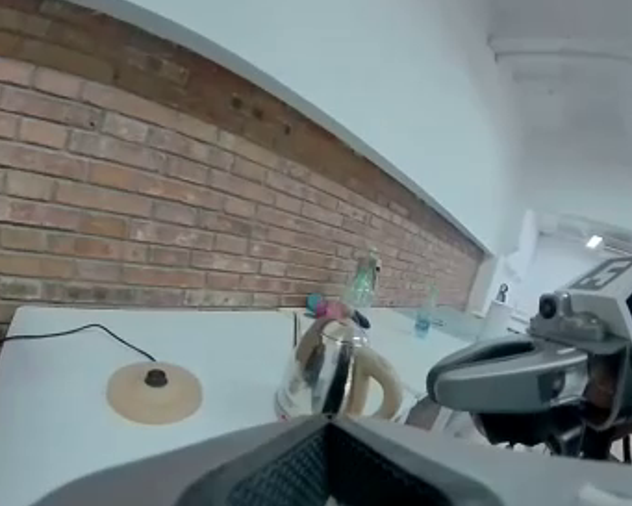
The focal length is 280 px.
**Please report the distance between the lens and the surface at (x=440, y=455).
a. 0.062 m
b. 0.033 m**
a

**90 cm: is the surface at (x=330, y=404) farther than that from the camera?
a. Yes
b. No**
b

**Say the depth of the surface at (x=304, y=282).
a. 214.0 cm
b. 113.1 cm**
b

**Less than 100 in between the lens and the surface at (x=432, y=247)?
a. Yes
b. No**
a

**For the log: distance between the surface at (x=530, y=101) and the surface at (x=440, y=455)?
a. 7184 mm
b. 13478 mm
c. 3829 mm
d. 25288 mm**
c

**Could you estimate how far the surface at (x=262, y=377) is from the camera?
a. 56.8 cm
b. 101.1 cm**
a

